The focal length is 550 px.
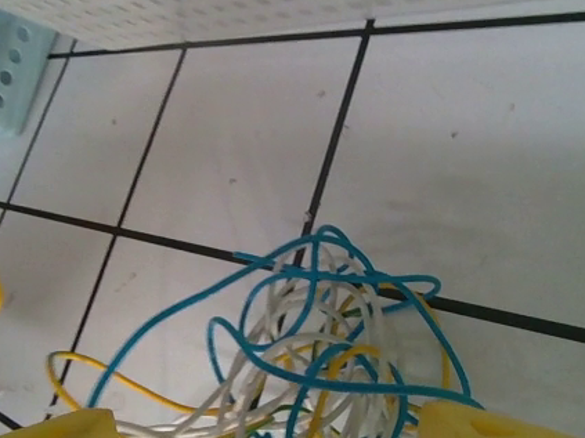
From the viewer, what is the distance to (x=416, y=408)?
15.8 cm

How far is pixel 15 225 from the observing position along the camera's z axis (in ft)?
0.962

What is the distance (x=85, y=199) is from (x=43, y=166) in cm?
4.9

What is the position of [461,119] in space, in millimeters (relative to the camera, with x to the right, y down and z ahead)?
(56, -33, 188)

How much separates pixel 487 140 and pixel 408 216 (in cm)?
3.5

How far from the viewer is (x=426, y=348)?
0.167 m

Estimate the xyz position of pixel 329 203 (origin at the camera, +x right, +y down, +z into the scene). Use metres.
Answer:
(0.013, -0.005, 0.201)

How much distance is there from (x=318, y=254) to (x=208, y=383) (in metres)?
0.063

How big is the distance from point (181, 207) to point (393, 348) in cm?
11.3

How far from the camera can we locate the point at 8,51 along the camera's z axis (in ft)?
1.021

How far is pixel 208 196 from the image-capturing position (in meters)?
0.231

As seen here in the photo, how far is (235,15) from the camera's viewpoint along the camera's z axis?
22.5cm

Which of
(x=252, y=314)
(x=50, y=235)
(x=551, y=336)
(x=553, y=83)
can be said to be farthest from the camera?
(x=50, y=235)

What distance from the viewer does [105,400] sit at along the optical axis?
218 mm

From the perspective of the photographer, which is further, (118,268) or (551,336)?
(118,268)

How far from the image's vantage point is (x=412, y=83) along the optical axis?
0.664 feet

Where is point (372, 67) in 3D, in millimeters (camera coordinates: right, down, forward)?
(30, -58, 214)

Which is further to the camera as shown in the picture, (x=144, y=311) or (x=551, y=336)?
(x=144, y=311)

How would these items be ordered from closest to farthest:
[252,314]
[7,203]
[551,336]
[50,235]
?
[551,336] < [252,314] < [50,235] < [7,203]

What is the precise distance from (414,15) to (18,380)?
0.238 m

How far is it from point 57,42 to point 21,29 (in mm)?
25

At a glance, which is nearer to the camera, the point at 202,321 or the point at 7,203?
the point at 202,321

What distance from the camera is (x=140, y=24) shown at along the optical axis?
246 mm
